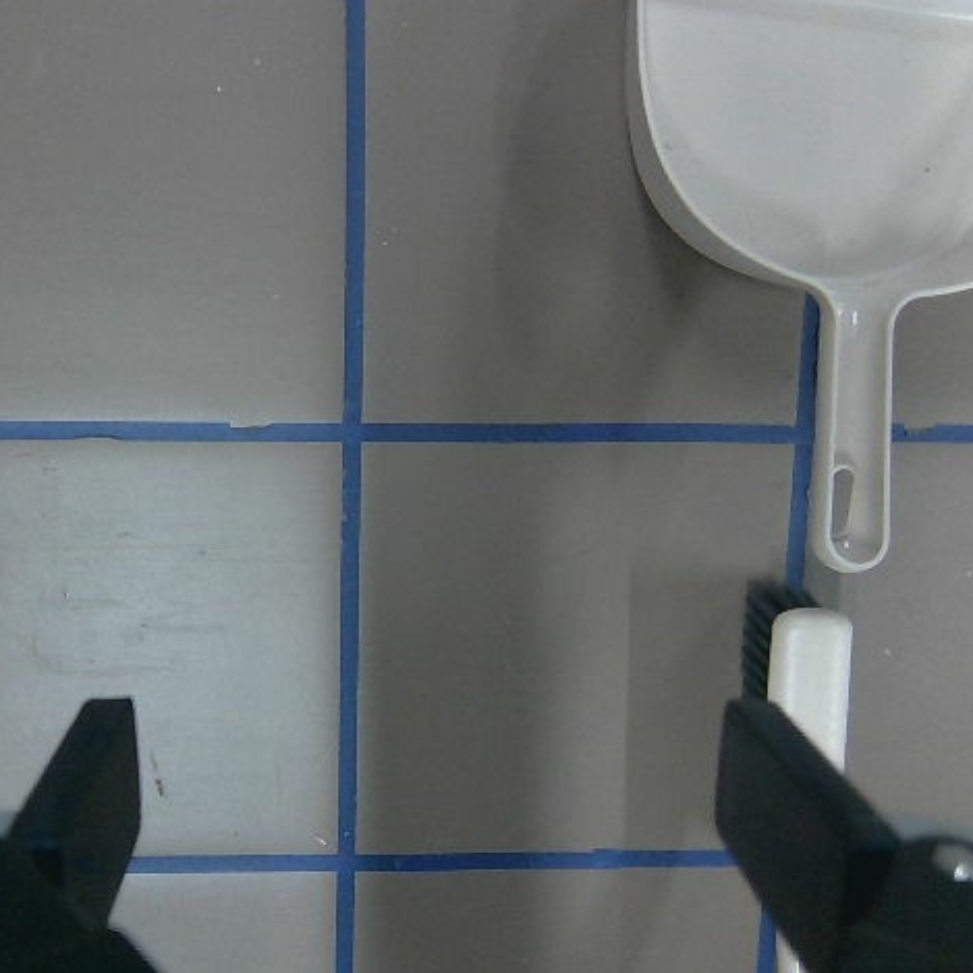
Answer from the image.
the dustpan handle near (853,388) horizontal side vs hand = right
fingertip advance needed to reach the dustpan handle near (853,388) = 29.0 cm
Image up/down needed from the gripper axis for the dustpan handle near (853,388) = up
